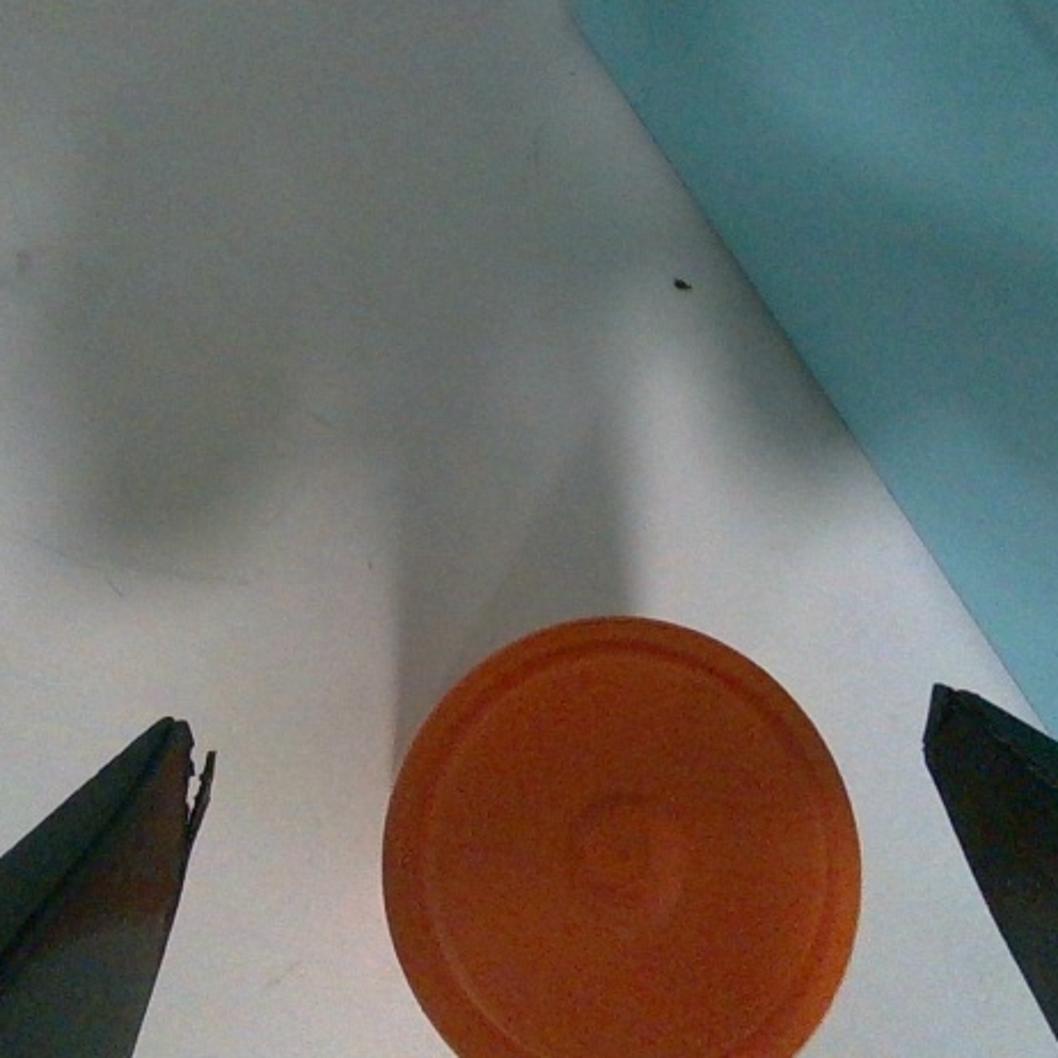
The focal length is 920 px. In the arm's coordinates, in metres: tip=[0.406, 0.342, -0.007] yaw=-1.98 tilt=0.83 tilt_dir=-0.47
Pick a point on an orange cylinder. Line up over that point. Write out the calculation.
Orange cylinder: pixel (621, 837)
Where the gripper would land: (521, 726)
Gap right in the image ≈ 0.007 m
Gap up in the image ≈ -0.011 m
Image right, in the arm's axes = (cos(yaw), sin(yaw)) = (cos(-1.98), sin(-1.98)) = (-0.398, -0.917)
Image up, in the arm's axes = (-sin(yaw), cos(yaw)) = (0.917, -0.398)
Move = gap right × image right + gap up × image up = 0.007 × (-0.398, -0.917) + (-0.011) × (0.917, -0.398) = (-0.013, -0.002) m
Goal = tip + move = (0.406, 0.342) + (-0.013, -0.002) = (0.393, 0.340) m
Distance to move = √((-0.013)² + (-0.002)²) = 0.013 m
Lined up to begin with (within 0.02 m)? 0.013 < 0.02, so yes
